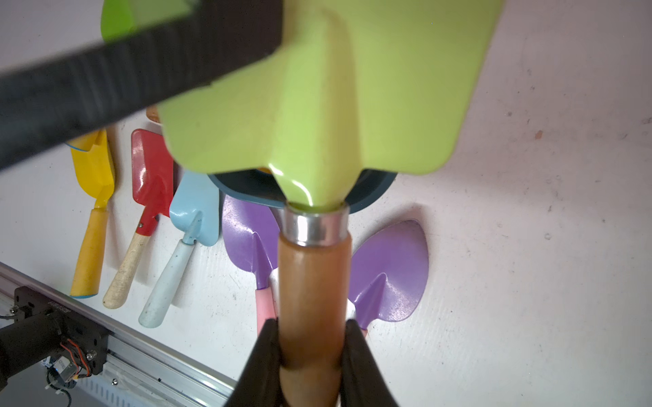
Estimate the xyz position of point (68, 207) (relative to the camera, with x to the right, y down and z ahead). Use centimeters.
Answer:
(-36.1, 0.6, 33.4)

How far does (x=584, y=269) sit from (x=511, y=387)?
11.5 centimetres

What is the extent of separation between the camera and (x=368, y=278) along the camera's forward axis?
22.6cm

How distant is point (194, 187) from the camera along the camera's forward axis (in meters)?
0.266

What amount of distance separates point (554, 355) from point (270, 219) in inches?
10.97

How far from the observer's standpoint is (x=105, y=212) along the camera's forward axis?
0.981 feet

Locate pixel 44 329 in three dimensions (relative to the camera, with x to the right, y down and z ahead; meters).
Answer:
(-0.394, 0.172, 0.332)

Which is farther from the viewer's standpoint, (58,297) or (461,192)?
(58,297)

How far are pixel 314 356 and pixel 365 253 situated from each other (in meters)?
0.154

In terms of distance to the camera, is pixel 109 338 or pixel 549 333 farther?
pixel 109 338

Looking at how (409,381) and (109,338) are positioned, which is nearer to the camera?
(409,381)

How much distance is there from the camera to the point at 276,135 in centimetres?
6.0

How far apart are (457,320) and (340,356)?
18.9 centimetres

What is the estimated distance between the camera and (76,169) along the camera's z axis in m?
0.302

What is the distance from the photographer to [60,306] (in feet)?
1.159

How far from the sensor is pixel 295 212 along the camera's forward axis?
69mm

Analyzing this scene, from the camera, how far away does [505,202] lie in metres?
0.194

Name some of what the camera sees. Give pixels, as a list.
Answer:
- green shovel (318, 105)
